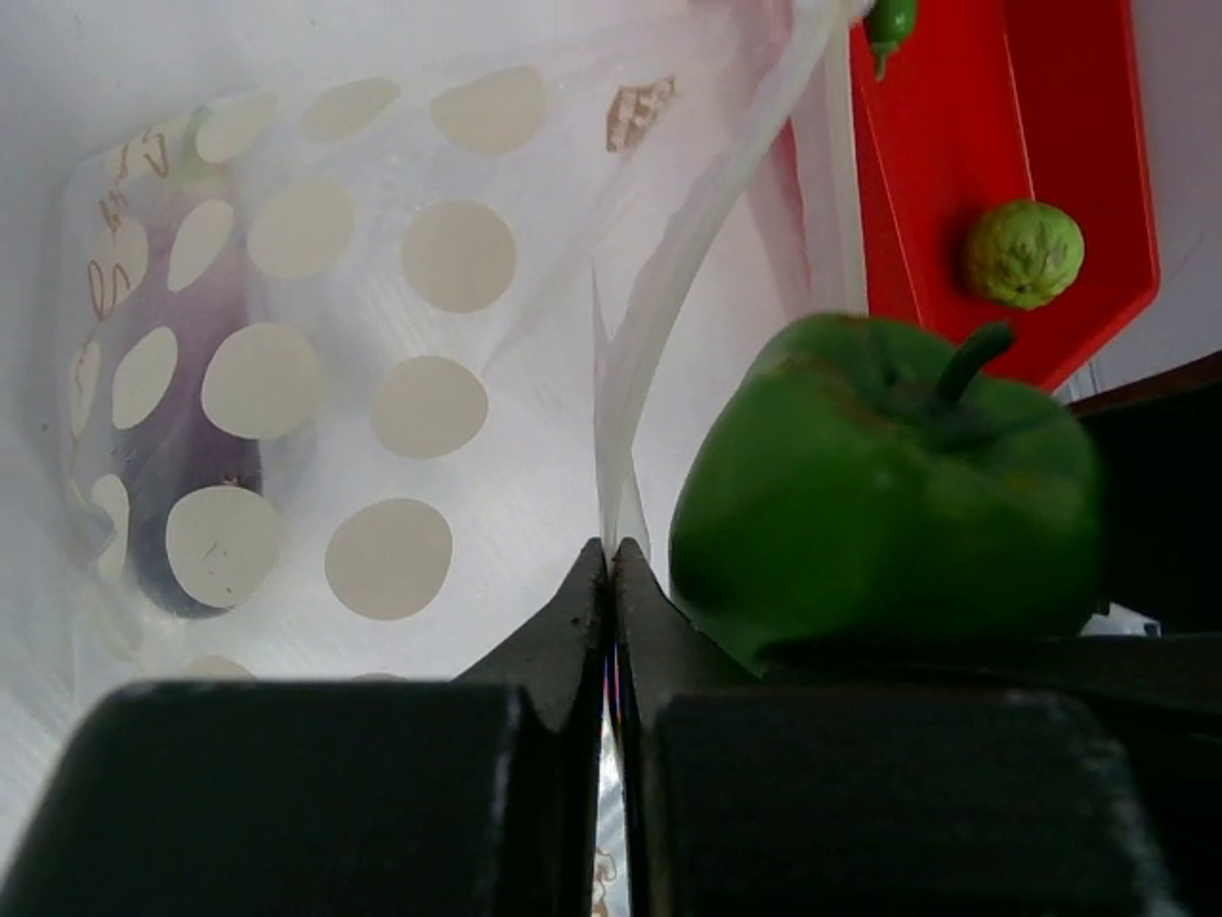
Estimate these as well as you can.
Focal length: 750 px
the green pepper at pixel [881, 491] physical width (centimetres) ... 6.8
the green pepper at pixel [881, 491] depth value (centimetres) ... 10.7
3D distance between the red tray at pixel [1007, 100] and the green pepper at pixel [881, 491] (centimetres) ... 58.3
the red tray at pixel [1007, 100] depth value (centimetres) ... 55.3
